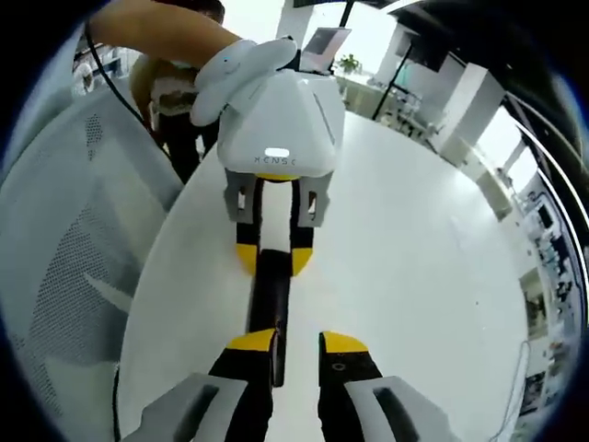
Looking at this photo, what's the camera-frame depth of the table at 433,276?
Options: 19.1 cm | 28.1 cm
28.1 cm
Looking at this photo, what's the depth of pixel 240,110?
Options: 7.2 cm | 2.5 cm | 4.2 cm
7.2 cm
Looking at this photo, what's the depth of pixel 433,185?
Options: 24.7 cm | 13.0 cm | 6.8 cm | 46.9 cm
46.9 cm
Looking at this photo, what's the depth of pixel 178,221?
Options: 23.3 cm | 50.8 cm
23.3 cm
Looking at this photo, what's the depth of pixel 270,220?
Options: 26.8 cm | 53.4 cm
26.8 cm
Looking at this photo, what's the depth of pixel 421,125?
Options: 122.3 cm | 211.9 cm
211.9 cm
